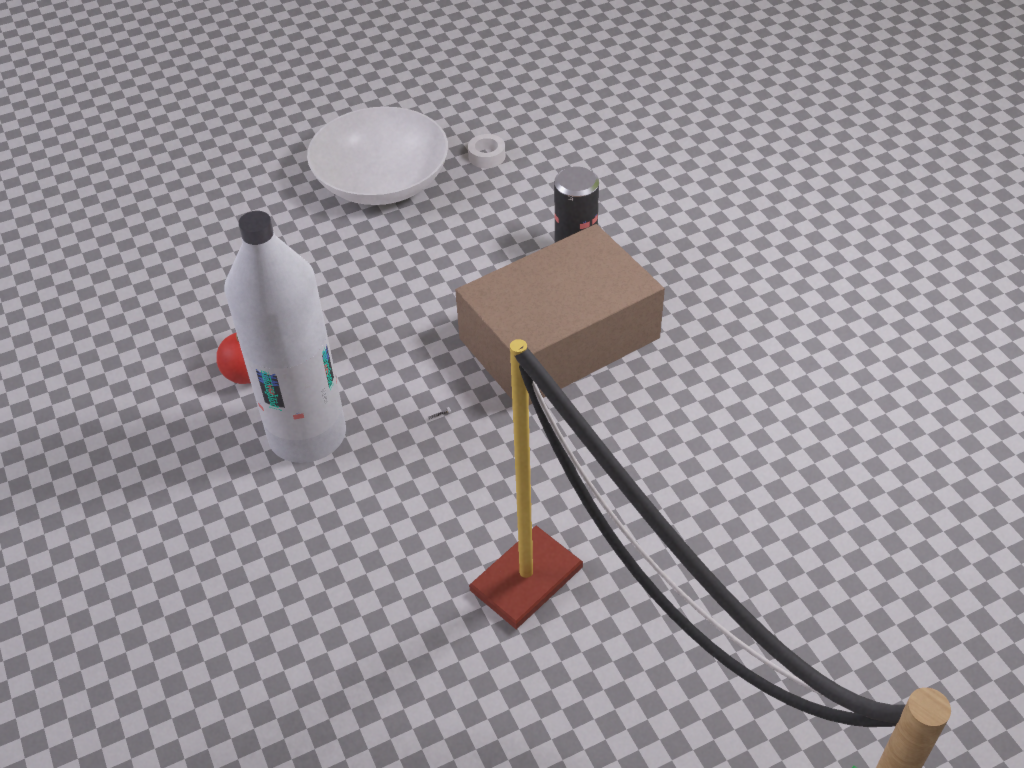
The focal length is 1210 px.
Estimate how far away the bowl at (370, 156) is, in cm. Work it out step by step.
True span: about 18.4 cm
Edge pixels: (307, 156), (445, 156)
Span in the image = 445 - 307 = 138 px
Depth = focal length * true span / span in the image = 1210 * 18.4 / 138 = 161.3 cm
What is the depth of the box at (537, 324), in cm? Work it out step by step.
True span: about 22.1 cm
Edge pixels: (474, 354), (648, 274)
Span in the image = sqrt((648 - 474)^2 + (354 - 274)^2) = 192 px
Depth = focal length * true span / span in the image = 1210 * 22.1 / 192 = 139.3 cm
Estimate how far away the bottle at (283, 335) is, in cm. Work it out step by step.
True span: about 8.5 cm
Edge pixels: (241, 348), (324, 324)
Span in the image = sqrt((324 - 241)^2 + (348 - 324)^2) = 86 px
Depth = focal length * true span / span in the image = 1210 * 8.5 / 86 = 119.6 cm
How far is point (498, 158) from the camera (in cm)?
164.4
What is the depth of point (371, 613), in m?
1.198
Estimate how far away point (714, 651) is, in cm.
101.0
